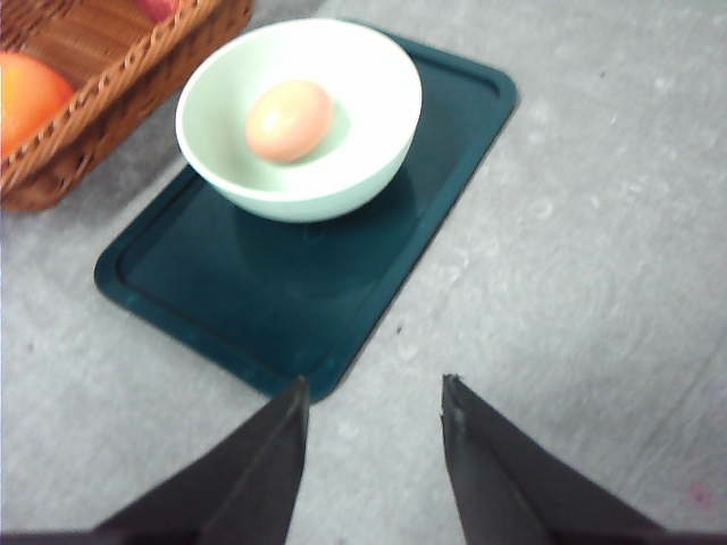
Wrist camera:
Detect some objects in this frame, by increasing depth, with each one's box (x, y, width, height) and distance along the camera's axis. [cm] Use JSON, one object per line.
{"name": "dark green tray", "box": [95, 36, 422, 364], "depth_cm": 28.9}
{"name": "orange fruit", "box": [0, 51, 74, 106], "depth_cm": 29.9}
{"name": "brown egg", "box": [245, 81, 89, 81], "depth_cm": 30.1}
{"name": "brown wicker basket", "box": [0, 0, 252, 210], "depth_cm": 30.5}
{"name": "light green bowl", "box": [176, 19, 245, 202], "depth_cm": 31.3}

